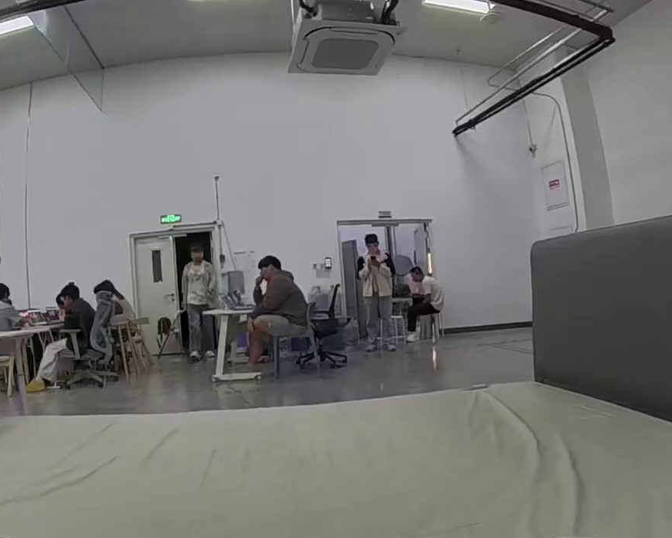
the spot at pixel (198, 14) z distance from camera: 6.0 m
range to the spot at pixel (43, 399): 3.6 m
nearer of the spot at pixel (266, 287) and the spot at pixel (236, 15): the spot at pixel (266, 287)
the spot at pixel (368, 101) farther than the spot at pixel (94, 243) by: 1.2 m
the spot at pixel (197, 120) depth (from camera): 7.1 m
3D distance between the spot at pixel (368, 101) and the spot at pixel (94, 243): 5.4 m
